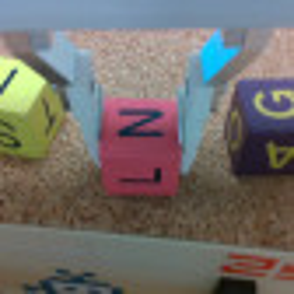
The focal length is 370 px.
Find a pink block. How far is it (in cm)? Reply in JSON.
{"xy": [141, 148], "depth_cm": 16.4}
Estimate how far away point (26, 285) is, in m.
0.253
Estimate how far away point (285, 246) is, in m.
0.167
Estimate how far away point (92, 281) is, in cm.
23.3
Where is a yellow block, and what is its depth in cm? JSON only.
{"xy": [26, 110], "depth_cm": 16.6}
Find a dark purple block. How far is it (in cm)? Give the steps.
Location: (264, 127)
Edges: (259, 82), (259, 173)
Size in the image = 173 − 82 = 91 px
True size ≈ 4.3 cm
Depth = focal length × true size / size in the image = 370 × 4.3 / 91 = 17.5 cm
